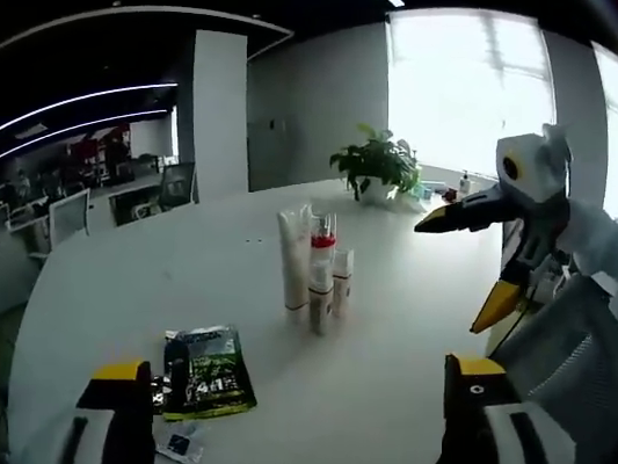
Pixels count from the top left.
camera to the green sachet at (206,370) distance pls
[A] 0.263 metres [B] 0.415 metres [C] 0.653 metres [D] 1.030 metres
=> A
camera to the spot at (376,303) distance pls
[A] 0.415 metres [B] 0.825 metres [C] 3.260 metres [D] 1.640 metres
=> A
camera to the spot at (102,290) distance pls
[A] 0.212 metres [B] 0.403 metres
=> B
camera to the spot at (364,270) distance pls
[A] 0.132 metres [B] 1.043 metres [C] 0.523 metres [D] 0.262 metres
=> C
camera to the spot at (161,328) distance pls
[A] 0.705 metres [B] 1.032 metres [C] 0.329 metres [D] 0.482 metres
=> C
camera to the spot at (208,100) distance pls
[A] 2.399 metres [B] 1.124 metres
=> A
